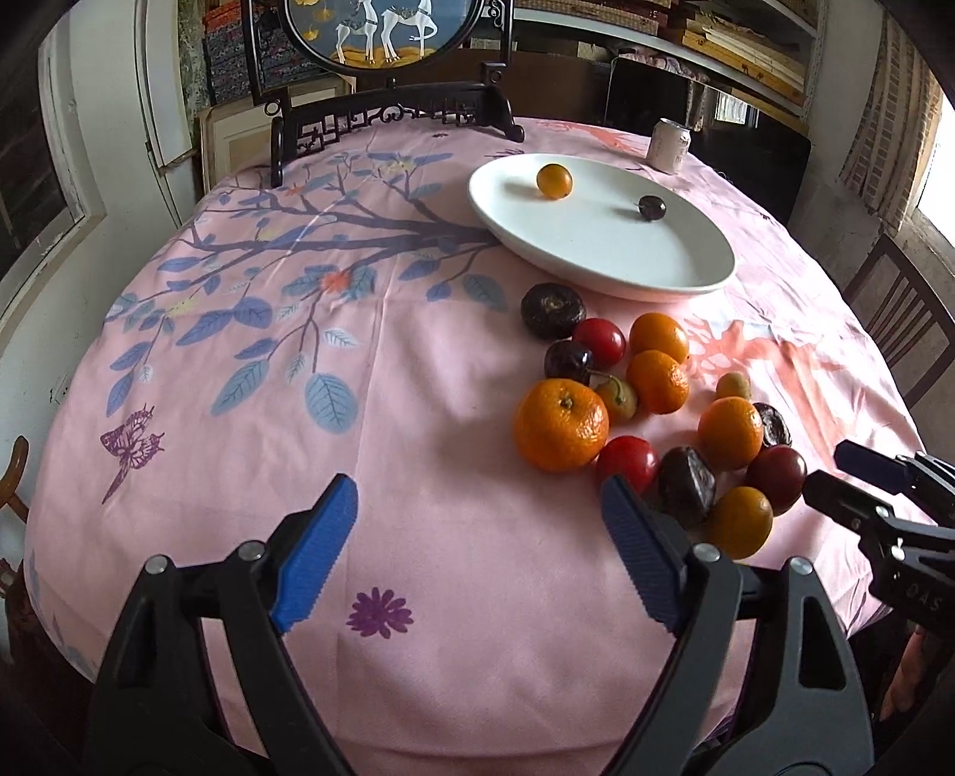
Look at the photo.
**Question:** Is the small orange fruit @ (561, 424) too wide to fit in a gripper that opens to 6.7cm? Reply YES or NO.
**Answer:** NO.

**Question:** vertically in the picture, does the white oval plate @ (591, 238) go down or up to reach the dark cherry-like fruit @ (568, 359)?
**Answer:** down

**Question:** Judging by depth from the camera, is the white oval plate @ (591, 238) farther or closer than the small orange fruit @ (561, 424)?
**Answer:** farther

